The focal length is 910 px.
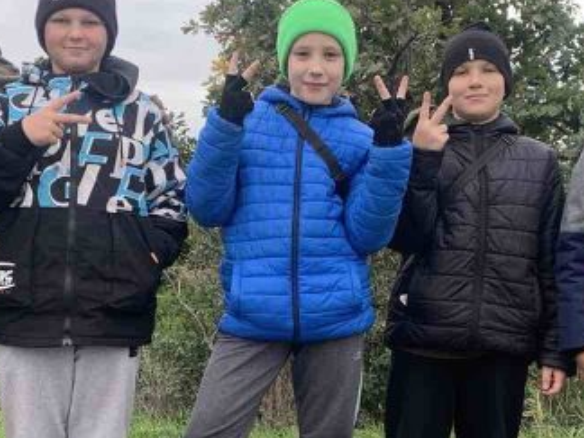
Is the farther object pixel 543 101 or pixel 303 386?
pixel 543 101

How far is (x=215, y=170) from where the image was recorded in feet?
10.1

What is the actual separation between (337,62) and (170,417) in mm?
3304

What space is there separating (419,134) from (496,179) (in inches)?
14.8

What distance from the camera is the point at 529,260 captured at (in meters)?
3.29

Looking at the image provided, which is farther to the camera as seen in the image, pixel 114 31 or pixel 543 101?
pixel 543 101

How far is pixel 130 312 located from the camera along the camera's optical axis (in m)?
3.04

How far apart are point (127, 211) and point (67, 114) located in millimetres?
376

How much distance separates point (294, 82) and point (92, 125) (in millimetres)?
717

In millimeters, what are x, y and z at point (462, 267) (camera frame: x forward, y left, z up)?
(3250, -603, -176)

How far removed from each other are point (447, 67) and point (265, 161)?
801 millimetres

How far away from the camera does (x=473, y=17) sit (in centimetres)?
560

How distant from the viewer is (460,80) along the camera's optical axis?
338cm

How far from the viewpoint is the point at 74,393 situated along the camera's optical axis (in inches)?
121

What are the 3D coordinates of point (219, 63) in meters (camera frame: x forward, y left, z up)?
(5.32, 0.42, 0.89)

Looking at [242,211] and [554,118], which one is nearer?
[242,211]

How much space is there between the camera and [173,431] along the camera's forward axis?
5.01m

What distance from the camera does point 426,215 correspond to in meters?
3.22

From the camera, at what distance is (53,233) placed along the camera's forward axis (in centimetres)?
300

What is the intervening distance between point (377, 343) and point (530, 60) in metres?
1.96

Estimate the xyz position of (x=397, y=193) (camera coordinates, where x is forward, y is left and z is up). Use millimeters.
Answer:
(3052, -348, 80)
